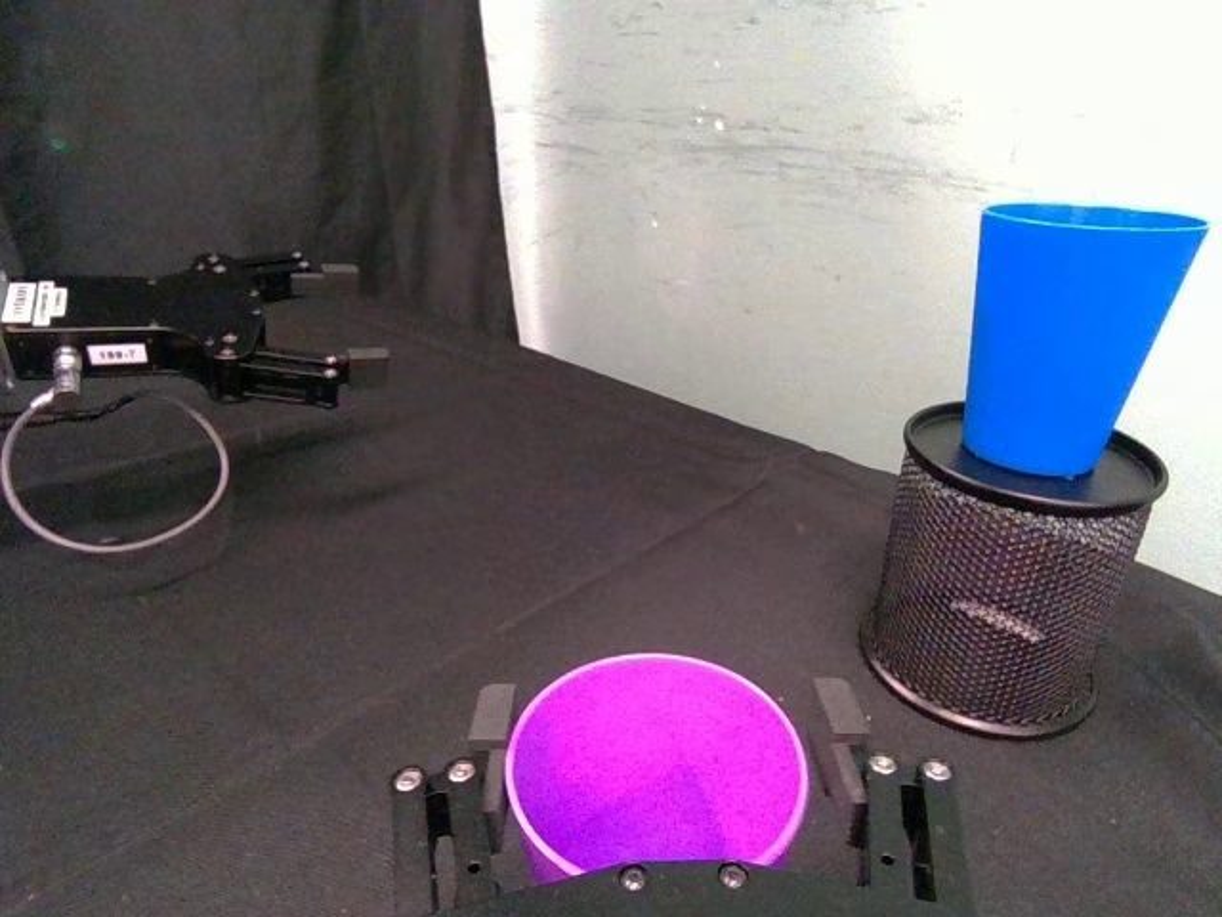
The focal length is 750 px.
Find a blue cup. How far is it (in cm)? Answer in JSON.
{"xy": [1068, 335], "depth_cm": 22.5}
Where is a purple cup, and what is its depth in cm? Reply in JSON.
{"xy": [653, 763], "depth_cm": 16.9}
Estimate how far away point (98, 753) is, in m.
0.258
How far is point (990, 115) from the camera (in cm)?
62.4
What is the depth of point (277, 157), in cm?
80.2
